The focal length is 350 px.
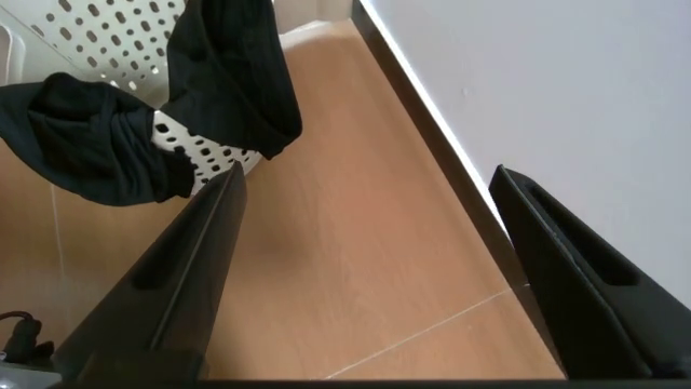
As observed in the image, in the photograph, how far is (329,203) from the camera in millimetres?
782

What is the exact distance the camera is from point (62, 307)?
0.67 metres

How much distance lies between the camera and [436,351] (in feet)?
2.17

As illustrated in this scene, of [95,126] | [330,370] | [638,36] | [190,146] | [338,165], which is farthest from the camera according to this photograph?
[338,165]

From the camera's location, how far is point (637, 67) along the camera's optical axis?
36.9 cm

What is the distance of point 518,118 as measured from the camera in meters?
0.56

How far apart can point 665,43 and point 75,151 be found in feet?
2.31

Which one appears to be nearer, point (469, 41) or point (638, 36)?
point (638, 36)

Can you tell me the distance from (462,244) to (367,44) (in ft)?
1.90

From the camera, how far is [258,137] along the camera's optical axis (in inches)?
18.04

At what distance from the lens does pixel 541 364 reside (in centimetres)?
65.7

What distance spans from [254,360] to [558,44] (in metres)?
0.69

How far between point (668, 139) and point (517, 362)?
476 millimetres

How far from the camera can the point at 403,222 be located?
2.528 ft

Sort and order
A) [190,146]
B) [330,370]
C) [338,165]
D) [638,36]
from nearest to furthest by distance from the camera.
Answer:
[638,36], [190,146], [330,370], [338,165]

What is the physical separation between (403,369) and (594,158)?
0.47 meters

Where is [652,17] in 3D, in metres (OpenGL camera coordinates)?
(0.308, 0.174, -0.341)

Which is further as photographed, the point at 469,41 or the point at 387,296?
the point at 387,296

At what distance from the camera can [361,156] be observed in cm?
83.5

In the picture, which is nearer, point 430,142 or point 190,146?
point 190,146

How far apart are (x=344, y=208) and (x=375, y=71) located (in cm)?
39.8

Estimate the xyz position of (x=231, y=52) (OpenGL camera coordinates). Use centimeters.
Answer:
(-14.0, 18.2, -44.9)

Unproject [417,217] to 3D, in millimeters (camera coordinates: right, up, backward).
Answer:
(168, -51, -775)
